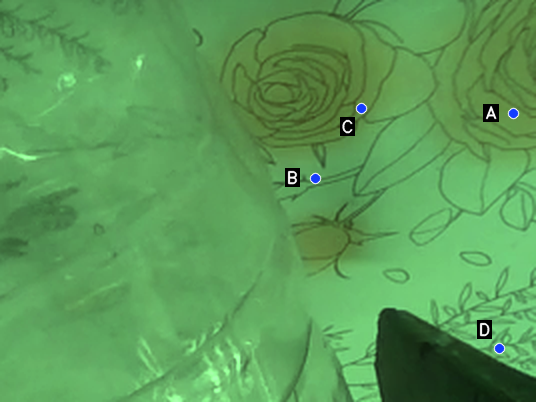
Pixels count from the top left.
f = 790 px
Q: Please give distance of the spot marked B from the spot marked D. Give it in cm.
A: 7.5cm.
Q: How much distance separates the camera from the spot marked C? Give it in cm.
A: 13.2cm.
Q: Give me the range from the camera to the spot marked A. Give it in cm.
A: 13.8cm.
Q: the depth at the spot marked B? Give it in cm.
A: 14.2cm.
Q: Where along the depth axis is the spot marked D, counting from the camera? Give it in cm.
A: 18.9cm.
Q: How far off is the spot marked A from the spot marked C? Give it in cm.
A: 2.6cm.
